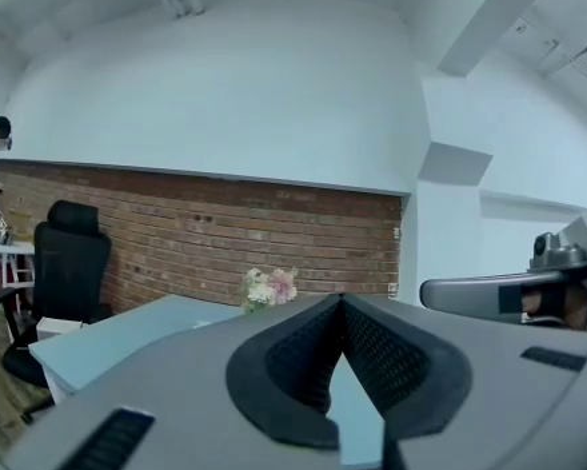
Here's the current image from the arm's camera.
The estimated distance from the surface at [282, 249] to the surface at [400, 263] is 65 centimeters.
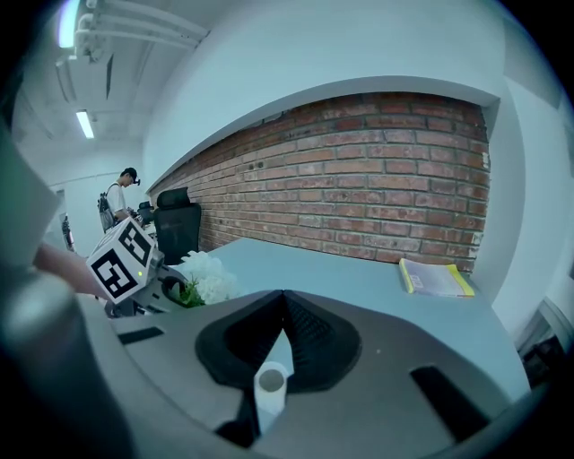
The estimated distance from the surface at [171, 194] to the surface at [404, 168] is 153 centimeters.
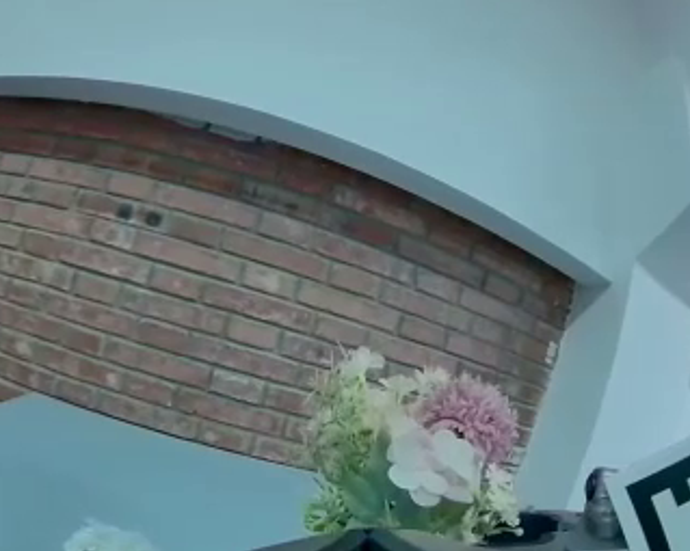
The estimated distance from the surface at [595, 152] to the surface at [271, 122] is 81 centimeters.
